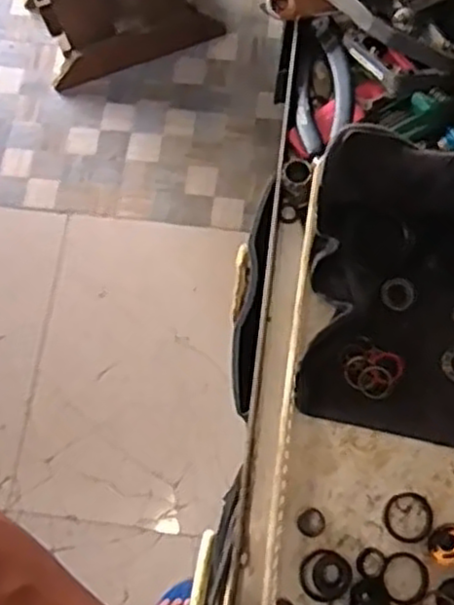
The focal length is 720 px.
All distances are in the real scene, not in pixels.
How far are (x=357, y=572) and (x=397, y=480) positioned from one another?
0.070 m

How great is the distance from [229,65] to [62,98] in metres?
0.368

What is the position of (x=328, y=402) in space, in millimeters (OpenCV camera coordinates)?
(75, 74, 532)

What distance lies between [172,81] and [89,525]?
93.0 cm

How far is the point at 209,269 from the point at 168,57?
50.4cm

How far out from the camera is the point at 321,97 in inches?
24.07

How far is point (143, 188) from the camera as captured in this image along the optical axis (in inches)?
60.08

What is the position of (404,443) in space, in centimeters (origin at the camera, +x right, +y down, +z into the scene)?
(13.1, 10.4, 53.0)

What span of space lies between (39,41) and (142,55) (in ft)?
0.772

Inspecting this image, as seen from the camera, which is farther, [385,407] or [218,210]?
[218,210]

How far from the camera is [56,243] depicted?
149.9 centimetres

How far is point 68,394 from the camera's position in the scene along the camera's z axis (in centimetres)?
142.5

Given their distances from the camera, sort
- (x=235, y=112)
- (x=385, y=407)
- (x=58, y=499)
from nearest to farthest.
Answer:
(x=385, y=407)
(x=58, y=499)
(x=235, y=112)

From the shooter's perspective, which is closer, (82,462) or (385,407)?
(385,407)

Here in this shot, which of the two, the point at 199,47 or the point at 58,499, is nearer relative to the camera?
the point at 58,499

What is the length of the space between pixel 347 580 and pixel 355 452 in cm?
8.7

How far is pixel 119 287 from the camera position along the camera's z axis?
1.480 metres

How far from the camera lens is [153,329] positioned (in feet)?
4.771

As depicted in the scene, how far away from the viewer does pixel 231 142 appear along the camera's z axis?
151.0 centimetres

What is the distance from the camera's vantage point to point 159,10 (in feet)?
4.947

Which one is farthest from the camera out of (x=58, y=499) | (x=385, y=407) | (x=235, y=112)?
(x=235, y=112)

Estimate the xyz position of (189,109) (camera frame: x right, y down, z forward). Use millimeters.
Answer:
(-81, -418, 1558)

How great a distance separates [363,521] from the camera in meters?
0.519
